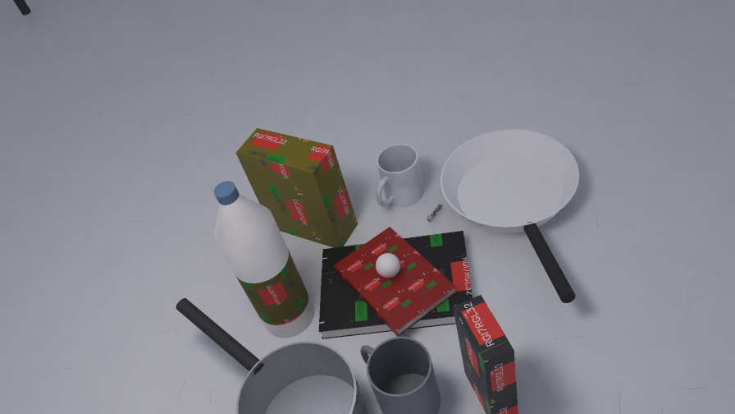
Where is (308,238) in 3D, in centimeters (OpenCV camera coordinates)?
(-10.8, 5.8, 121.0)

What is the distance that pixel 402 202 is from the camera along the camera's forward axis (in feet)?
3.99

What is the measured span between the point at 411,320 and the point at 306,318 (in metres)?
0.18

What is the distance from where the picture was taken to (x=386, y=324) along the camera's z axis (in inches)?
40.61

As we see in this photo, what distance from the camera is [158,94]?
163.8 centimetres

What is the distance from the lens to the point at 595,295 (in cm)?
102.2

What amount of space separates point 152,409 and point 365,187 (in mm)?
544

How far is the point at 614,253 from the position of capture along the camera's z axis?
1.07 meters

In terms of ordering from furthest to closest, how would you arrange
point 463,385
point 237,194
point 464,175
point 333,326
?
point 464,175
point 333,326
point 463,385
point 237,194

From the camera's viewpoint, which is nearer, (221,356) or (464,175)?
(221,356)

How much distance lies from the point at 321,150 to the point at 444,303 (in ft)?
1.03

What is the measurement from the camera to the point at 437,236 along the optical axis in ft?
3.72

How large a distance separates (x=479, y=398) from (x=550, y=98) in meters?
0.68

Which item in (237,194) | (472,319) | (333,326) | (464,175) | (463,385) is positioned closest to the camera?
(472,319)

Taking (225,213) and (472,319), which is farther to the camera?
(225,213)

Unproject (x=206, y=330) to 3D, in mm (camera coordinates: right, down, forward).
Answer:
(-241, 185, 986)

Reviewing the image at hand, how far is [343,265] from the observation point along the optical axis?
110.9 centimetres

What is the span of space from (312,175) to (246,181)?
0.35 m

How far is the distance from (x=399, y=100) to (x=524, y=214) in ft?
1.41

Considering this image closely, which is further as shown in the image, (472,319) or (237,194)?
(237,194)

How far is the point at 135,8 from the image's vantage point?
1.98 metres

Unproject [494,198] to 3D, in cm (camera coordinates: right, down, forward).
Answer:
(22.9, -1.6, 119.0)

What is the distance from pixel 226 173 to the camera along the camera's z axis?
1387 mm
